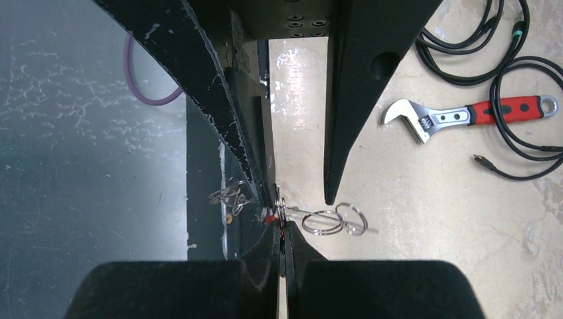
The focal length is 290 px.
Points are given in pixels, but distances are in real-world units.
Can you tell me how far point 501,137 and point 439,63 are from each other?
0.454 ft

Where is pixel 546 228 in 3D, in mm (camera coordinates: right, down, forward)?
(368, 92, 403)

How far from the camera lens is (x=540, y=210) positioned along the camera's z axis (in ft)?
1.327

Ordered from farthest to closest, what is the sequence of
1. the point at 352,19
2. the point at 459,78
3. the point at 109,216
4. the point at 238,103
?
the point at 459,78 → the point at 109,216 → the point at 238,103 → the point at 352,19

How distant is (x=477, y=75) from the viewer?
0.412 metres

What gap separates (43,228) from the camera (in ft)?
1.189

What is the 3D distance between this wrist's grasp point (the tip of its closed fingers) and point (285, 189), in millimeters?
242

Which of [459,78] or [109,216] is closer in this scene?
[109,216]

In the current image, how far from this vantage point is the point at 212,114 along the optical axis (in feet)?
0.313

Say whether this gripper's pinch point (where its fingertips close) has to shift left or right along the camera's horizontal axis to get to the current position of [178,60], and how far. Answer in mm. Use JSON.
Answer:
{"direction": "left", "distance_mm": 27}

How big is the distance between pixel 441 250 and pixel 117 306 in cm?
44.3

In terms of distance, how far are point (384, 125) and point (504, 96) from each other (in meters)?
0.185

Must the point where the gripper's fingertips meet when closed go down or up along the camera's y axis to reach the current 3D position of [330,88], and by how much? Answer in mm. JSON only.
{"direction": "up", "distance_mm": 49}

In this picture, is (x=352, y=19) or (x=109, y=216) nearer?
(x=352, y=19)

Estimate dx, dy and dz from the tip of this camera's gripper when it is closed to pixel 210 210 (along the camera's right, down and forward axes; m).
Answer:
(-0.098, 0.035, 0.228)

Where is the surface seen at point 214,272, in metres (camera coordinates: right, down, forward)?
(-0.008, 0.013, 0.033)

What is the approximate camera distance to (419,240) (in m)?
0.393

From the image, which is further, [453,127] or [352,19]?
[453,127]

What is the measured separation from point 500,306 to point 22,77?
71.2cm

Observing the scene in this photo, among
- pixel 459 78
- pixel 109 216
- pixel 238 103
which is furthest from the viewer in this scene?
pixel 459 78

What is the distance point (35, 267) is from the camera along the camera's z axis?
35.9 centimetres

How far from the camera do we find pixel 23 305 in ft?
1.164

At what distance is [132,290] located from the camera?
1.25 inches

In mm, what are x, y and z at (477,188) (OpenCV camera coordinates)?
(268, 35, 401)

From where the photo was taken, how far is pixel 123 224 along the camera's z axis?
1.209 feet

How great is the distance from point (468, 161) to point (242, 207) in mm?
321

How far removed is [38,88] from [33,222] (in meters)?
0.173
